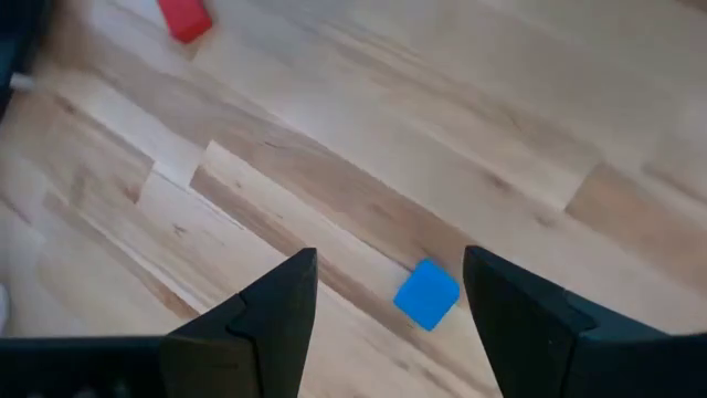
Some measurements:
I want the one farther from the camera, the red bar block at x=188, y=18 or the blue cube at x=428, y=293.
the red bar block
how wide is the blue cube at x=428, y=293, more than 0.5 inches?
yes
